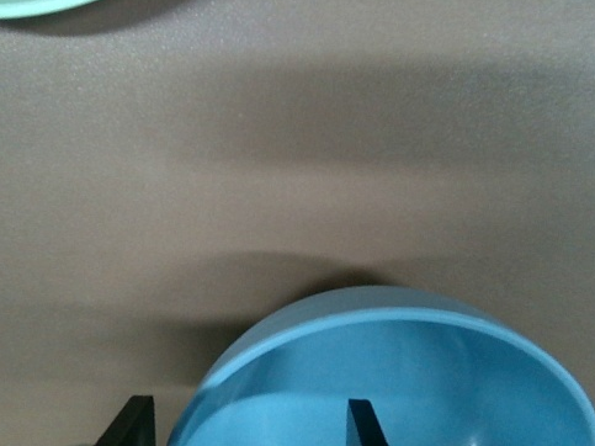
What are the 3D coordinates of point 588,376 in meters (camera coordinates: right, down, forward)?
(0.119, 0.063, 0.194)

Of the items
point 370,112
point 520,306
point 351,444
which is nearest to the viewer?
point 351,444

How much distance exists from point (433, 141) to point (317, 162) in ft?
0.130

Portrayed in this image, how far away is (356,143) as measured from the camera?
164mm

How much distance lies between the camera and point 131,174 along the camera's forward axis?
0.165m

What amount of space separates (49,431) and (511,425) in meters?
0.188

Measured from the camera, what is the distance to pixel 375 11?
0.153 metres

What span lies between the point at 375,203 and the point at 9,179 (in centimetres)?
12.9

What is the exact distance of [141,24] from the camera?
0.151 m

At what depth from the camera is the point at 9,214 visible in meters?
0.168

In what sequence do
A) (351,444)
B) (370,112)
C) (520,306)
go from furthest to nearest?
(520,306), (370,112), (351,444)

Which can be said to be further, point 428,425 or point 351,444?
point 428,425

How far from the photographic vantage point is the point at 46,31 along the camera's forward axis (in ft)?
0.494

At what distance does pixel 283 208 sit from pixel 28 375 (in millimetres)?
127

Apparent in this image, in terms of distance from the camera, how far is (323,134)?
0.536ft

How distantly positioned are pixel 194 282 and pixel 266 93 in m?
0.074

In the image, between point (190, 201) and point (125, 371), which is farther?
point (125, 371)

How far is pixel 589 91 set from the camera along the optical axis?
0.162 meters

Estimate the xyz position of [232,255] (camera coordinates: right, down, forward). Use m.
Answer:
(-0.024, 0.012, 0.175)

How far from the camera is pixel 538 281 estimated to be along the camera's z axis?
181 mm

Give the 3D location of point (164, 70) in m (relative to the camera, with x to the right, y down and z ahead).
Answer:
(-0.043, -0.049, 0.156)

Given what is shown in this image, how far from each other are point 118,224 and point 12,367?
8.0 cm
